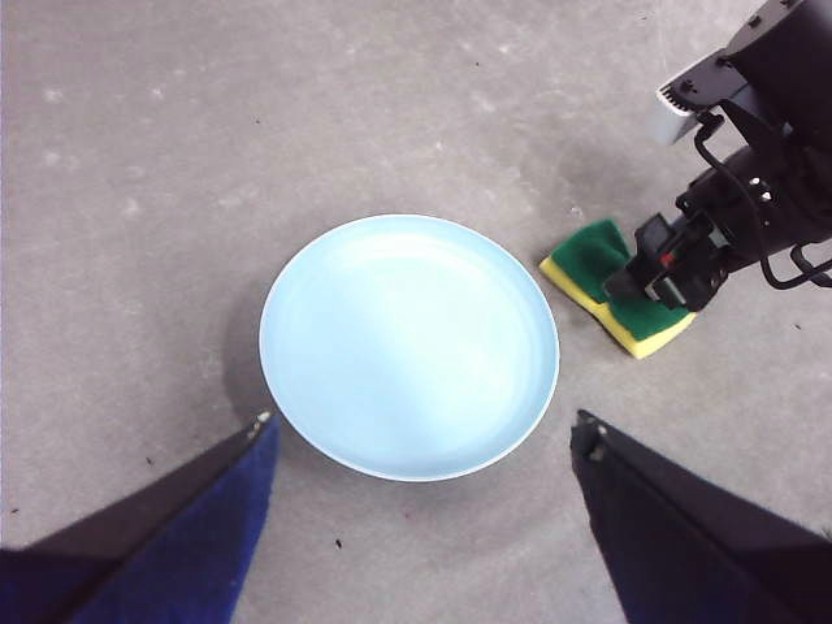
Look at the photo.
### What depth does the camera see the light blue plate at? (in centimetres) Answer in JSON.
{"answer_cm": 41.7}

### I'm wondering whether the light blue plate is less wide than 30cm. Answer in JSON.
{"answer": true}

